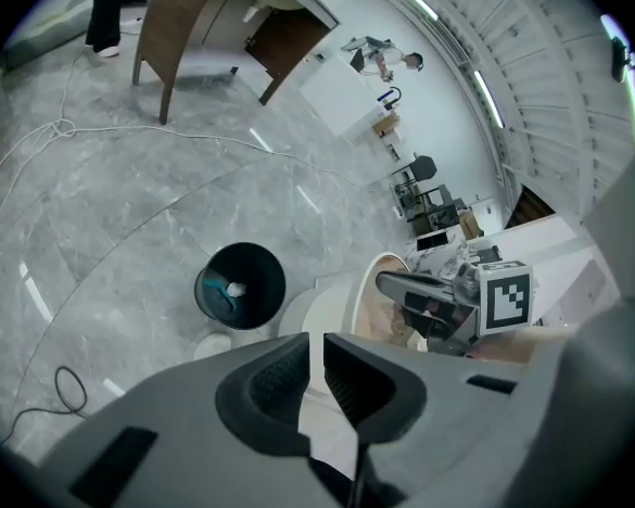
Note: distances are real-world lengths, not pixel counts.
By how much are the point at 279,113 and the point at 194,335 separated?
1.448 metres

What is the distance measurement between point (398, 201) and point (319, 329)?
9.035 feet

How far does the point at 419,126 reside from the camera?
303.4 centimetres

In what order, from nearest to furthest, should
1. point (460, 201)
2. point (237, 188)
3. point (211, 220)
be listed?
point (211, 220) < point (237, 188) < point (460, 201)

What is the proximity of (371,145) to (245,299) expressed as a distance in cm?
304.2

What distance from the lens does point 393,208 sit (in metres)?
2.219

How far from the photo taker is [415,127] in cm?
310.0

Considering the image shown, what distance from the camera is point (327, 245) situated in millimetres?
1003

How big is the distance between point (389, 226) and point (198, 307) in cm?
198.1

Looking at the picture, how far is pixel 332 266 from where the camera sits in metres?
0.995

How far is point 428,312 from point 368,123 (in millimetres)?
2481

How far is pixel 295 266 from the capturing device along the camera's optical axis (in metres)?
0.798

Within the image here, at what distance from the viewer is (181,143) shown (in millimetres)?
498

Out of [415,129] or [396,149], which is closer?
[415,129]

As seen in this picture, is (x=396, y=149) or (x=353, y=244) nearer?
(x=353, y=244)

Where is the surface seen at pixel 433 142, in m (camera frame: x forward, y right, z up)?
(3.140, 2.904, 2.762)

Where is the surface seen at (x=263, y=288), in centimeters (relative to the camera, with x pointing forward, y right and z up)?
(50.5, -17.4, -11.0)

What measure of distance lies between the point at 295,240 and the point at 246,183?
367 millimetres

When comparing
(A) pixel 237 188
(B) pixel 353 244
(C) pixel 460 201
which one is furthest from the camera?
(C) pixel 460 201

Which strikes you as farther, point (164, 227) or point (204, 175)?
point (204, 175)

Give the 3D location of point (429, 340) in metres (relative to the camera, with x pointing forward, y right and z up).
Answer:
(0.182, 0.151, -0.115)

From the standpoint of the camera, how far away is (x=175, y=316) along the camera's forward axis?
40.6 cm

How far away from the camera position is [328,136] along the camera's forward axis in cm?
141.3
